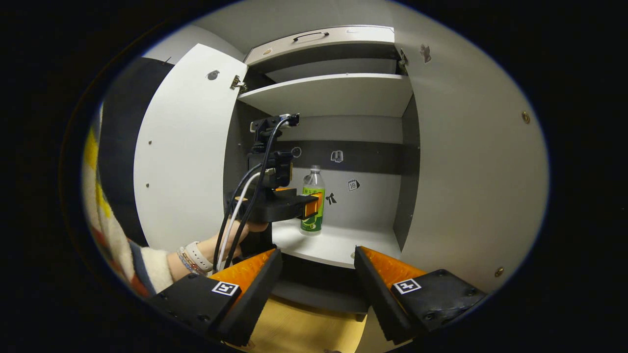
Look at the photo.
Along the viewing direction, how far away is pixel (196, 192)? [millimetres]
308 mm
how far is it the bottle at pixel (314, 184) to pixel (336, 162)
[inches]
6.5 in
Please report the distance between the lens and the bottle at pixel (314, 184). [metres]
0.404 m
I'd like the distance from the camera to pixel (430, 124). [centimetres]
17.2 cm
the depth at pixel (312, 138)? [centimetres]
55.4 cm
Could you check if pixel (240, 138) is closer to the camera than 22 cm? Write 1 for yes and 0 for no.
0
